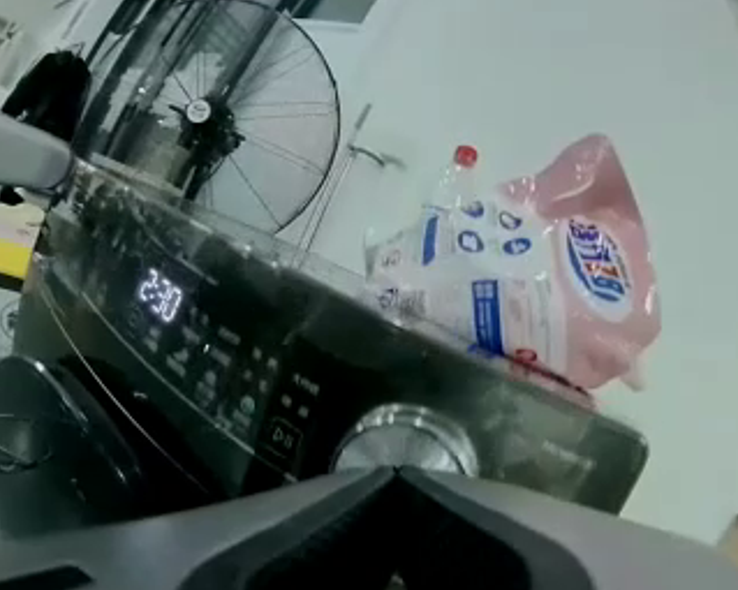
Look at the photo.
<question>Next, the distance between the spot at column 572, row 473 and the panel buttons located at column 218, row 364. Answer in inches.</question>
<answer>Approximately 7.4 in</answer>
<question>Which is nearer to us in this shot, the spot at column 572, row 473 or the panel buttons located at column 218, row 364?</question>
<answer>The spot at column 572, row 473</answer>
<question>how far away is the spot at column 459, row 26 from the camera in this shot
Answer in inches.</question>
<answer>Approximately 38.9 in</answer>
<question>Estimate depth: the spot at column 507, row 378. Answer in inches.</question>
<answer>Approximately 5.6 in</answer>
